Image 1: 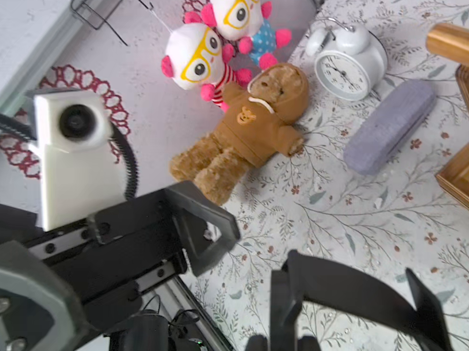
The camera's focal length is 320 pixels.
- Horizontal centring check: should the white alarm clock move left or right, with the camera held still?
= left
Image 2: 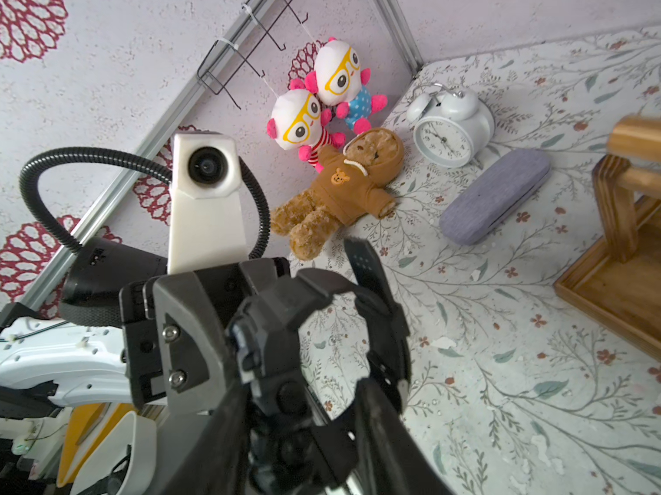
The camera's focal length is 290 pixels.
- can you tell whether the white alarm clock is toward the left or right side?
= right
